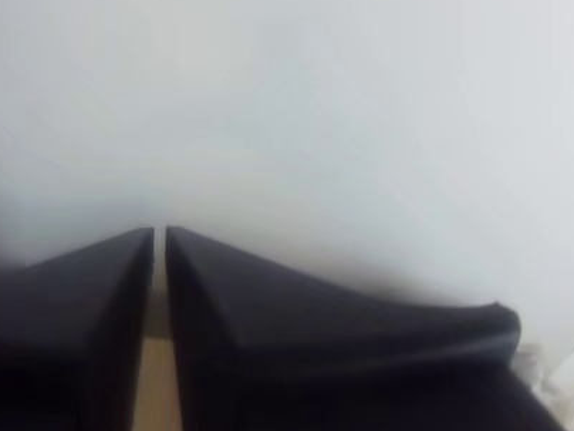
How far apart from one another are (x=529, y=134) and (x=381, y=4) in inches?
9.31

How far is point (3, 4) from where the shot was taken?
1.207 ft

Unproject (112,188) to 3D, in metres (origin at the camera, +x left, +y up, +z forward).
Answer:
(0.199, 0.028, 0.536)

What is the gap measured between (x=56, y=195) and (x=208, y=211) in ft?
0.614

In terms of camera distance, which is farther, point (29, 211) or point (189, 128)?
point (29, 211)

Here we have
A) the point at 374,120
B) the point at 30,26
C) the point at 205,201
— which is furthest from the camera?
the point at 205,201

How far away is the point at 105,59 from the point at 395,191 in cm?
34.1

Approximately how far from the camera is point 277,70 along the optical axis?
434 mm

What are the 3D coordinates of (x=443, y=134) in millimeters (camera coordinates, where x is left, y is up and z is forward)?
(-167, 76, 490)

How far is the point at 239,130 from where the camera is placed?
481 mm

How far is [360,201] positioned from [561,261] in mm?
369

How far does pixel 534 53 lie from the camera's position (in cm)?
42.4

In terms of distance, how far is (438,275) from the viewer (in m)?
0.659

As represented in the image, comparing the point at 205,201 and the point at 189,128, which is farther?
the point at 205,201

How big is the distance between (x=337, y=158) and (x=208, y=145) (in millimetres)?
136

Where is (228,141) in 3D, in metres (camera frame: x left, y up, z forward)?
(0.060, 0.075, 0.490)

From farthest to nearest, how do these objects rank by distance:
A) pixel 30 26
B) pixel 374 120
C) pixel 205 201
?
1. pixel 205 201
2. pixel 374 120
3. pixel 30 26

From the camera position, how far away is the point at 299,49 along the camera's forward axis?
418 mm

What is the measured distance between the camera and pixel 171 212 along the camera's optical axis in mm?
563

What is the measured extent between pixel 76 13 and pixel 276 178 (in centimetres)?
26.8

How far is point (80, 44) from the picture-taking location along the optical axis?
0.404m

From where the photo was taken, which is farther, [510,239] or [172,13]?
[510,239]

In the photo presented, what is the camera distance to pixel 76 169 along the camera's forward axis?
0.516m
